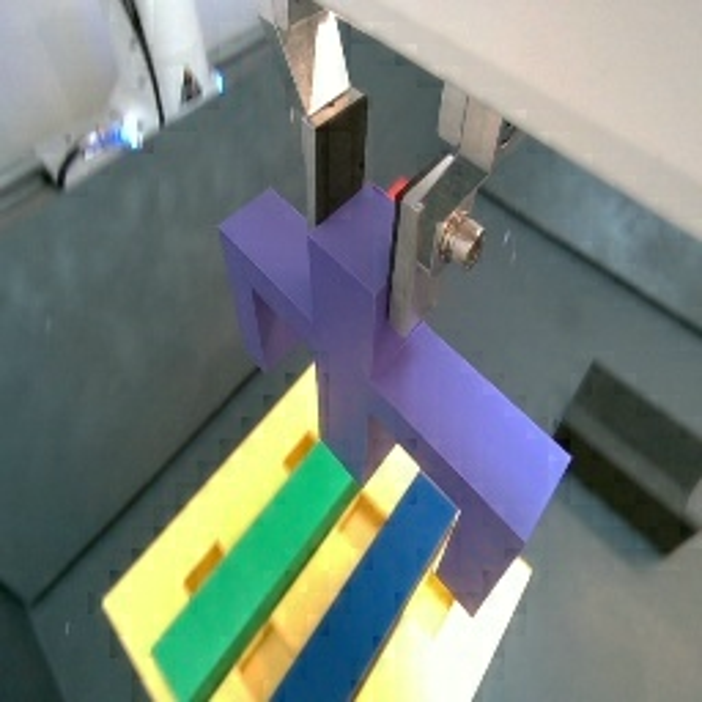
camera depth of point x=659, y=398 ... 463 millimeters.
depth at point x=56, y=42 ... 678 millimeters.
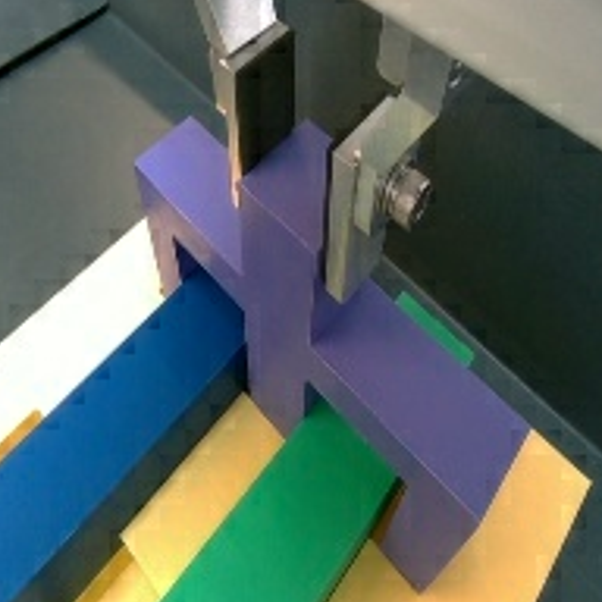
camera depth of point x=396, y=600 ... 185 millimeters.
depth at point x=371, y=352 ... 163 millimeters.
